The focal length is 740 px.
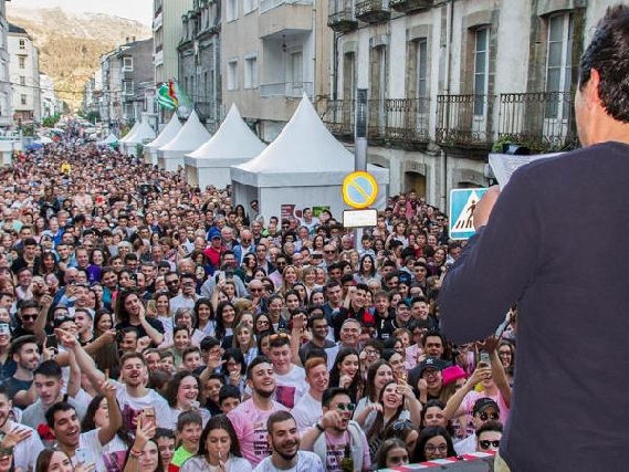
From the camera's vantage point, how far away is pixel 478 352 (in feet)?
19.7

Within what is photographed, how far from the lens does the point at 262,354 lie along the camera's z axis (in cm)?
651

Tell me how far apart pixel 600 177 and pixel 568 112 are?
12055mm

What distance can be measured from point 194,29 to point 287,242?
3565 centimetres

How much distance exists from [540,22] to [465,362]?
28.8 feet

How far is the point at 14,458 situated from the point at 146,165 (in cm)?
2950

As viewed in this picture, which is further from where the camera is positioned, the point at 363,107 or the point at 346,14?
the point at 346,14

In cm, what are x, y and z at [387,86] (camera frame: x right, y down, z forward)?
(192, -394, 1947)

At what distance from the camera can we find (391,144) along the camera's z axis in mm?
18893

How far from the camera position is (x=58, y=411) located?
4.70 meters

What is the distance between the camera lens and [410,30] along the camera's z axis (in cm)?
1793

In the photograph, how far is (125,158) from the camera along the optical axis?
37.7 m

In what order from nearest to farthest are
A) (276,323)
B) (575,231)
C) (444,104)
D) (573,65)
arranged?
1. (575,231)
2. (276,323)
3. (573,65)
4. (444,104)

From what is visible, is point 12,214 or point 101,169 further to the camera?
point 101,169

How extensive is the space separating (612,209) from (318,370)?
4403 millimetres

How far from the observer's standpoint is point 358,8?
20.0 metres

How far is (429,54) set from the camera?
17185mm

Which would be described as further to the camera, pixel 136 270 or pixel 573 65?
pixel 573 65

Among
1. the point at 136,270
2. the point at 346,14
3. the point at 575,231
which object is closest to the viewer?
the point at 575,231

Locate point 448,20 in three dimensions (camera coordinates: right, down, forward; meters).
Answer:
(2.92, -4.72, 16.17)

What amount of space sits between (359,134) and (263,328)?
3.49m

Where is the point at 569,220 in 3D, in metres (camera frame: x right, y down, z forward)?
(0.44, -0.03, 1.28)

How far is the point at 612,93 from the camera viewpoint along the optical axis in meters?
1.33
